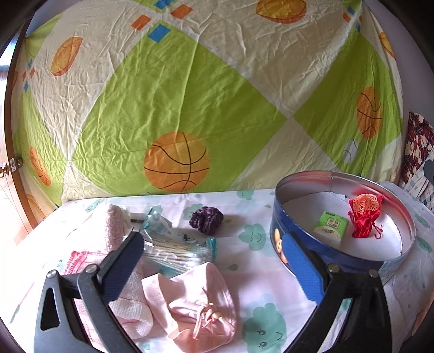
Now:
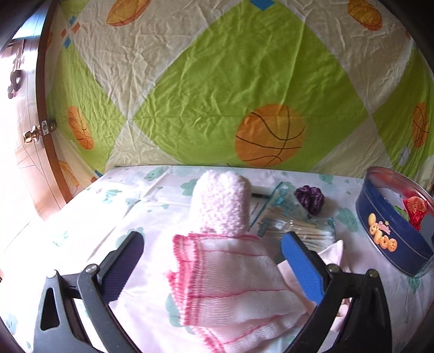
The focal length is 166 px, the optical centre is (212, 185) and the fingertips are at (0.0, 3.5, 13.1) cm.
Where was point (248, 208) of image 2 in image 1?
[121, 232]
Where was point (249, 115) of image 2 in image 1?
[151, 148]
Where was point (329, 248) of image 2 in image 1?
[191, 270]
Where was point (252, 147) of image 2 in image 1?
[161, 175]
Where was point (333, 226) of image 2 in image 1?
[213, 246]
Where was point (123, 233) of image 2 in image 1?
[60, 256]
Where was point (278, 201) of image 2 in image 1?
[145, 225]
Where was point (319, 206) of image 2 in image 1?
[210, 227]
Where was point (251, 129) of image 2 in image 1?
[155, 160]
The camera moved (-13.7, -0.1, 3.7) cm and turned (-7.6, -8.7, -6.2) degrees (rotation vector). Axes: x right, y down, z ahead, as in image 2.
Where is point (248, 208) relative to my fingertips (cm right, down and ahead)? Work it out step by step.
Match in image 1: (121, 232)
Lens distortion: too large to triangulate
Depth by eye ≈ 17.3 cm
Right of the camera ≈ 3.9 cm
Down from the camera ≈ 2.5 cm
From the fingertips = (right, down, depth) − fingertips = (3.9, 2.5, 17.3) − (0.0, 3.5, 13.1) = (3.9, -1.0, 4.2) cm
If I closed now, would that point be between the fingertips? no
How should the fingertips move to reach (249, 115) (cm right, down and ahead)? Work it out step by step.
Match in image 1: (151, 148)
Lens distortion: too large to triangulate
Depth by eye ≈ 29.0 cm
Right of the camera ≈ 7.0 cm
Down from the camera ≈ -13.3 cm
From the fingertips = (right, down, depth) − fingertips = (7.0, -13.3, 29.0) − (0.0, 3.5, 13.1) = (7.0, -16.8, 15.9) cm
If I closed now, would that point be between the fingertips? no
